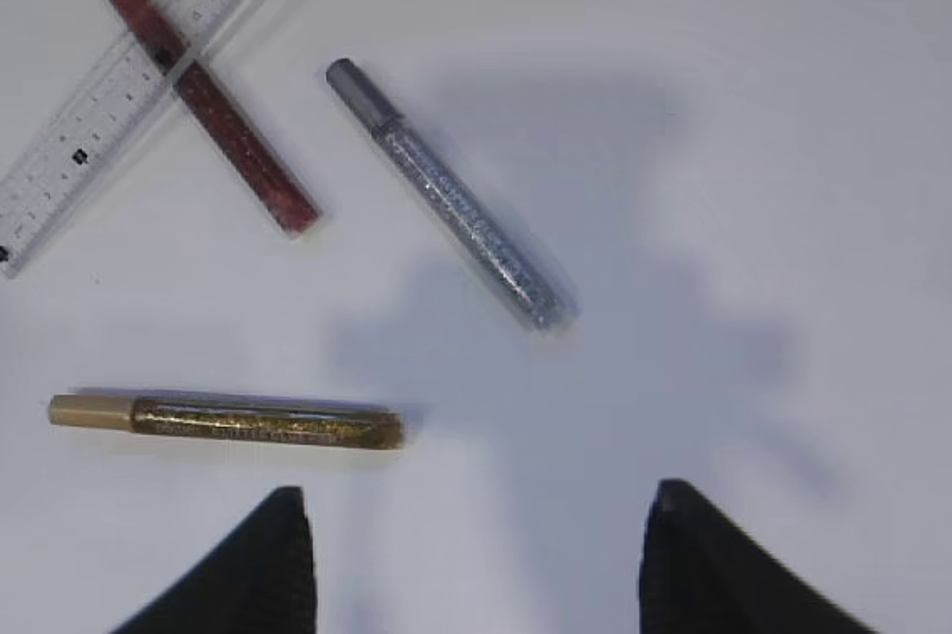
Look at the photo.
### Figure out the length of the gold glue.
0.131 m.

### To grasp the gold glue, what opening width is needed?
0.017 m.

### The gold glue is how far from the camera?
0.296 m.

